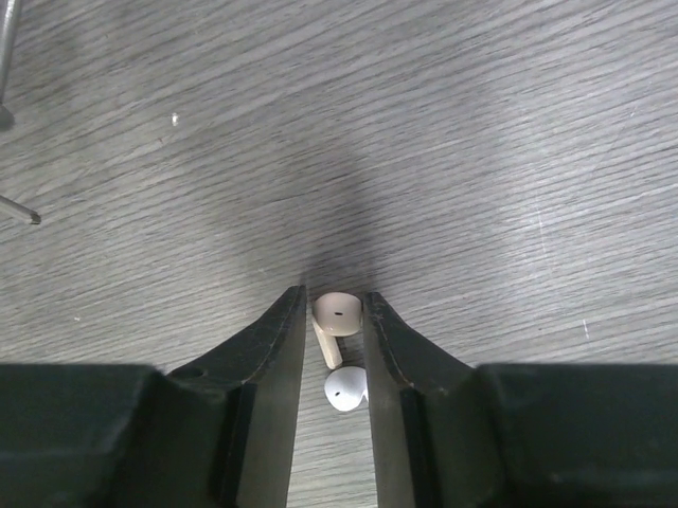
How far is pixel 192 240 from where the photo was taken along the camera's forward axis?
150 mm

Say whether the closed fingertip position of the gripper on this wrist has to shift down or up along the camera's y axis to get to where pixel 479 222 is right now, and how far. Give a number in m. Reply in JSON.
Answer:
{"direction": "up", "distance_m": 0.028}

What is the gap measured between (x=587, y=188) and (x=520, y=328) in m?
0.05

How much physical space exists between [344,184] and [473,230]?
0.150ft

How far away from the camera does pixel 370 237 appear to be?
0.14 m

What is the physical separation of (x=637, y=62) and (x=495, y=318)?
3.53 inches

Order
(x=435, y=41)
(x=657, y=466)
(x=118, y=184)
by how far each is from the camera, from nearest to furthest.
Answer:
1. (x=657, y=466)
2. (x=435, y=41)
3. (x=118, y=184)

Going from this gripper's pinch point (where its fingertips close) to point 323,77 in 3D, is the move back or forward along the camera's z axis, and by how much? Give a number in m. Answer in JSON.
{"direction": "back", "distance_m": 0.020}

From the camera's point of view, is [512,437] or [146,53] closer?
[512,437]

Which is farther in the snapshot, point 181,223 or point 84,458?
point 181,223

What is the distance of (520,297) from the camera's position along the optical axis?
0.476 ft

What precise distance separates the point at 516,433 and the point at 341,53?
0.12 metres

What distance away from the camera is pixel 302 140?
0.446 ft

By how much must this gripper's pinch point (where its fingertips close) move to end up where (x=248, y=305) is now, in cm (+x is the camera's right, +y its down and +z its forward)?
(-3.2, 0.2, 0.6)

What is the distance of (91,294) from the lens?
16.1cm

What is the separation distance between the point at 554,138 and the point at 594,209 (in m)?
0.03

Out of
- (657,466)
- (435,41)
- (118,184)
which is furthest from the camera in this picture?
(118,184)

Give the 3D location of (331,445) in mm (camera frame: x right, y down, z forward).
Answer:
(-4, 79, 171)

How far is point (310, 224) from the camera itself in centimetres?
14.4

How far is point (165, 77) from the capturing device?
13.4 cm

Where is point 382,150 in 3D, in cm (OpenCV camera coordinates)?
(1.4, -3.3, 13.5)

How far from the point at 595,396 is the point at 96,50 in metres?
0.16

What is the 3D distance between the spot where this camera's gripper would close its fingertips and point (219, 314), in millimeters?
44

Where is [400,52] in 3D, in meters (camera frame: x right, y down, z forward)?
(0.018, -0.061, 0.126)

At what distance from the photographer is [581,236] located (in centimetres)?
13.7

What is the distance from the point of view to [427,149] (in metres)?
0.13
